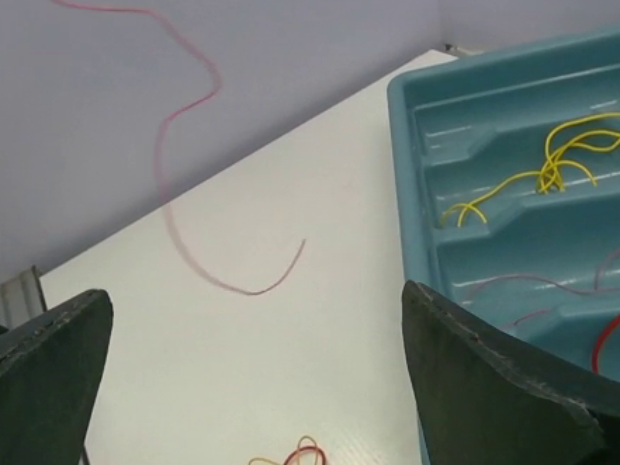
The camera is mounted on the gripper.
### Which one's nearer, the point at [99, 257] or the point at [398, 59]?
(A) the point at [398, 59] (B) the point at [99, 257]
B

### Say the depth of the point at [44, 240].
(A) 74.1 cm (B) 157.6 cm (C) 335.0 cm (D) 34.9 cm
A

### Which is closer to the camera if you compare the point at [515, 169] and the point at [456, 322]?
(A) the point at [515, 169] (B) the point at [456, 322]
B

### Depth estimate for the point at [373, 427], please.
(A) 79.4 cm (B) 45.9 cm
B

### Quick check: how far is the point at [515, 169] from the point at [373, 427]?
(A) 31.0 cm (B) 17.8 cm (C) 10.2 cm
A

### What's the z-distance of the point at [221, 165] from the camera?
(A) 83.3 cm (B) 154.8 cm (C) 44.8 cm (D) 24.1 cm
A

